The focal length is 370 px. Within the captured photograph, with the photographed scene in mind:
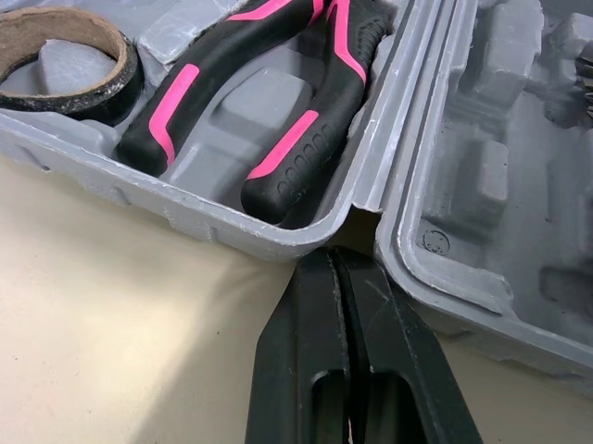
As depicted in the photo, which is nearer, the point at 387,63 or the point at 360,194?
the point at 360,194

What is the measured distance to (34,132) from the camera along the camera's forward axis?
77 mm

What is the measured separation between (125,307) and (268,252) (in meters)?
0.042

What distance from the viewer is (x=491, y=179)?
0.341ft

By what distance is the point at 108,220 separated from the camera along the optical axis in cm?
10.0

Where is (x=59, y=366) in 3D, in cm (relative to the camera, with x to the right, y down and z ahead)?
(-5.6, 3.4, 8.4)

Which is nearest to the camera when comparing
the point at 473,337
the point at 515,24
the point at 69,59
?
the point at 473,337

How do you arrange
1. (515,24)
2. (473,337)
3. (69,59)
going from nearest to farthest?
(473,337) < (69,59) < (515,24)

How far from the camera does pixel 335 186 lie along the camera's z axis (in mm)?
81

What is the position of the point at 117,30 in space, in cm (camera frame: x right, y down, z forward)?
(-5.1, -5.4, 10.1)

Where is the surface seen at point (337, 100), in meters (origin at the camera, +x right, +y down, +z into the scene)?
(0.010, -0.032, 0.096)

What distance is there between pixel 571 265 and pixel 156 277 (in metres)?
0.116

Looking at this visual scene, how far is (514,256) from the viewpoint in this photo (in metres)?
0.102

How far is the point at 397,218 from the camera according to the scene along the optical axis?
0.078 metres

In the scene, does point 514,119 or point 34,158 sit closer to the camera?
point 34,158

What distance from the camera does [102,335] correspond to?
3.48 inches

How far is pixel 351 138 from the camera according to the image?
0.089m

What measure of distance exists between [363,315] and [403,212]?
0.086 feet

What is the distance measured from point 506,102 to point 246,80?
91 mm

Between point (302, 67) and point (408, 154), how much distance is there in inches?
2.25

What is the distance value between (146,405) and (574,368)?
9.0 centimetres

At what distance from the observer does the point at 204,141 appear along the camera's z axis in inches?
4.17

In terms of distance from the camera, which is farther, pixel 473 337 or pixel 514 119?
pixel 514 119
